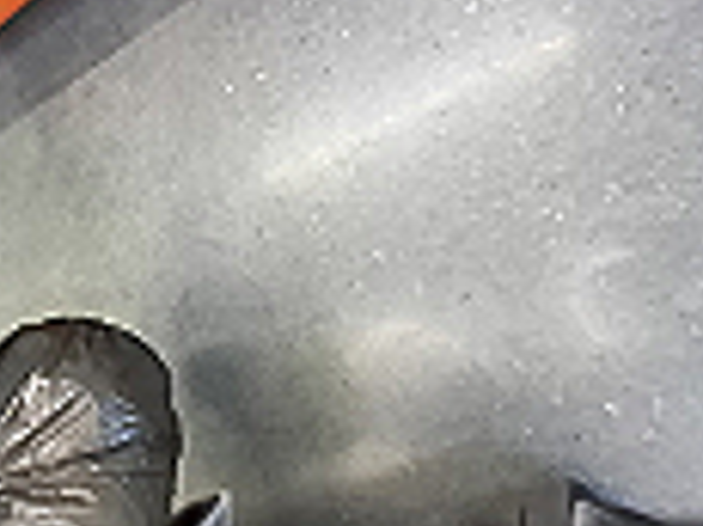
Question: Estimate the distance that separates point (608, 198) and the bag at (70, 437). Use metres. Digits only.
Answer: 0.600

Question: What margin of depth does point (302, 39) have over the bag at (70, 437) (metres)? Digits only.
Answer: 0.352

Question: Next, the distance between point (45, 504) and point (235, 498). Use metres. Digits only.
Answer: 0.482

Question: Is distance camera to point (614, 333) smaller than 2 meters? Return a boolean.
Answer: True

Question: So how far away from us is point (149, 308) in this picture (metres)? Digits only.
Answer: 0.988

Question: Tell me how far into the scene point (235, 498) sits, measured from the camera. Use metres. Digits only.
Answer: 0.887

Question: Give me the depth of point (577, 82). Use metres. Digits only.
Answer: 0.649

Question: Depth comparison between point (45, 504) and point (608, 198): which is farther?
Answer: point (608, 198)

